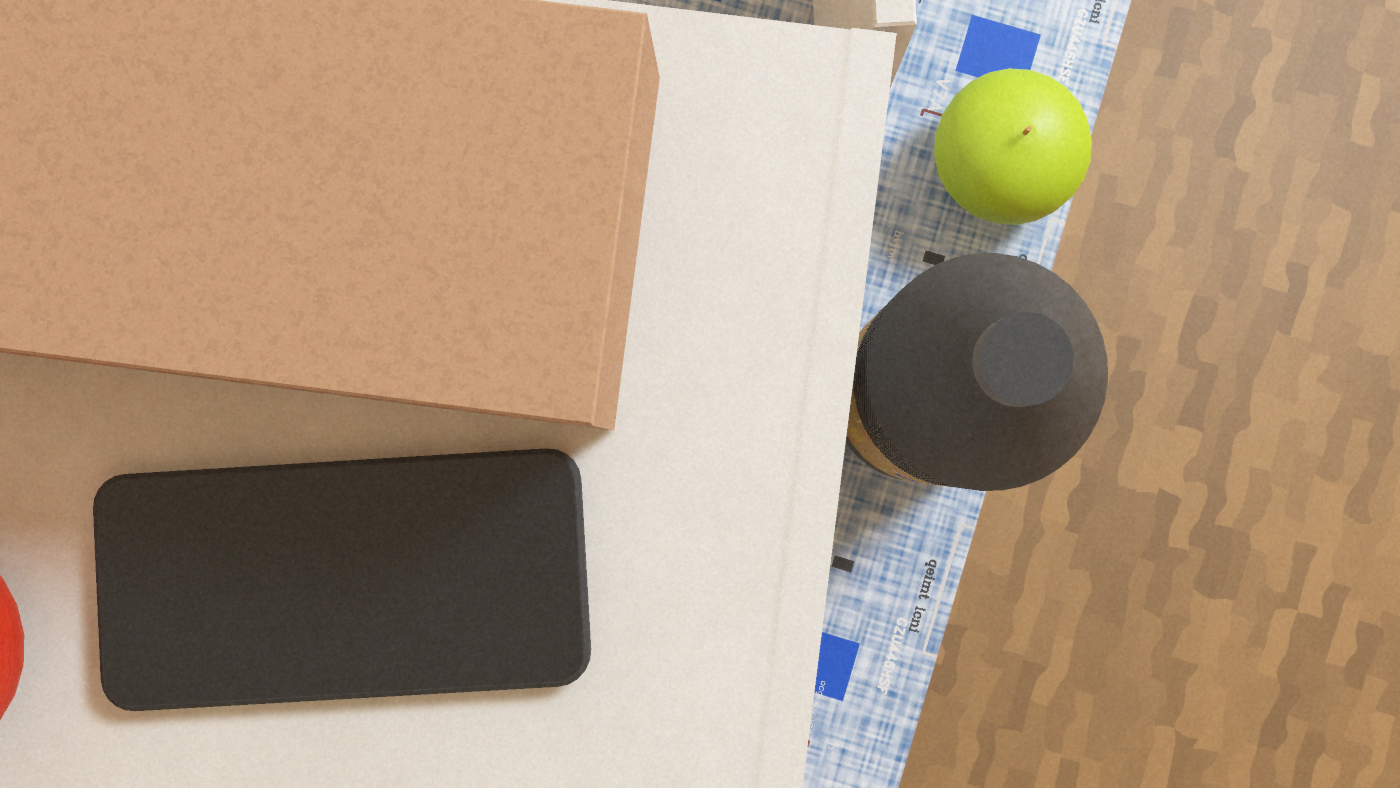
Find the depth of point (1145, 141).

159.1 centimeters

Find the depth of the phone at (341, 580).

51.4 centimeters

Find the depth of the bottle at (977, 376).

52.7 centimeters

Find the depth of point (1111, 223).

158.8 centimeters

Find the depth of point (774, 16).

83.6 centimeters

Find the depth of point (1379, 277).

158.0 centimeters

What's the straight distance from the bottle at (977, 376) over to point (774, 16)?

36.6 centimeters

